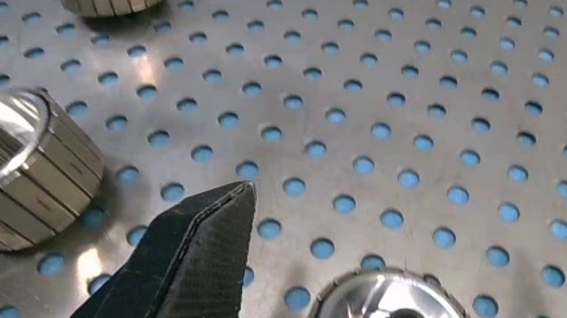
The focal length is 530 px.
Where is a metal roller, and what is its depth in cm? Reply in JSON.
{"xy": [20, 169], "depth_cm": 12.1}
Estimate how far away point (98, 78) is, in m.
0.17
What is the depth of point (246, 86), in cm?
17.8
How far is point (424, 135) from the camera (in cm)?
16.8
